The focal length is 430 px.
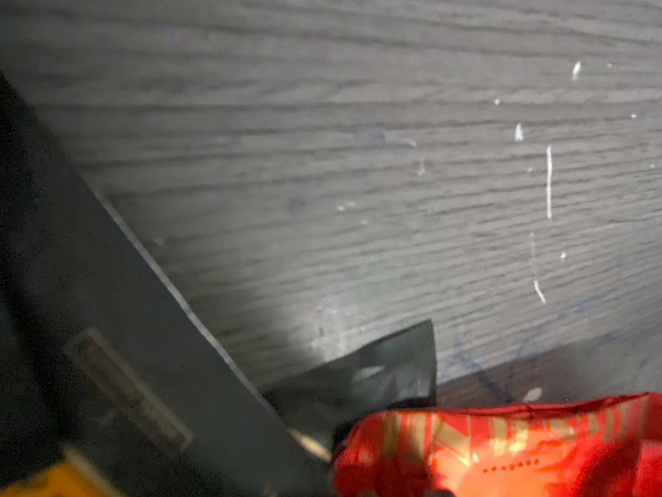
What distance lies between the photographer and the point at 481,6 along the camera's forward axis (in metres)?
0.082

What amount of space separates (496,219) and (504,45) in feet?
0.109

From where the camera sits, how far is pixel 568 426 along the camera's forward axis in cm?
9.3

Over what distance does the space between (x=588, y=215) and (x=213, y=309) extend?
0.310 ft

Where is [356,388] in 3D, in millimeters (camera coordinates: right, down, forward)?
(6, 27, 88)

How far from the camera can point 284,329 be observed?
80 mm

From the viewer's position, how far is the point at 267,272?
0.250ft

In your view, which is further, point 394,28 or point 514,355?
point 514,355

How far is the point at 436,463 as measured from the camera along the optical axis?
86 millimetres

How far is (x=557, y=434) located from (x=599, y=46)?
0.085 meters

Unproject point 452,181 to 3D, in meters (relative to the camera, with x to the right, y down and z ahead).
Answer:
(0.026, -0.013, 0.087)

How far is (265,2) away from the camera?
0.068 metres

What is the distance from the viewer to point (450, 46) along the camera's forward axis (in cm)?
8.1

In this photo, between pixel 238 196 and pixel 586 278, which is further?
pixel 586 278

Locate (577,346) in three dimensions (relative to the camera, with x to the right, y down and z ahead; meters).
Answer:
(0.073, 0.027, 0.116)

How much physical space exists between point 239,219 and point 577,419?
0.087m

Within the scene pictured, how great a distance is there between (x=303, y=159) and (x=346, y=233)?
0.049 ft

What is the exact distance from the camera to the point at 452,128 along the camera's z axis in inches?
3.34

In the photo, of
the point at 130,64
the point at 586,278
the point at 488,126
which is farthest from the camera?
the point at 586,278

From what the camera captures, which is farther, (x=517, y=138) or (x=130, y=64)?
(x=517, y=138)

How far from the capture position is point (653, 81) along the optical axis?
10.6 cm

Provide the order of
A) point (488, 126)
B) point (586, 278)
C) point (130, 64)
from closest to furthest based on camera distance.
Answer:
point (130, 64) → point (488, 126) → point (586, 278)

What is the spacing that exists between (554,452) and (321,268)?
6.9 cm
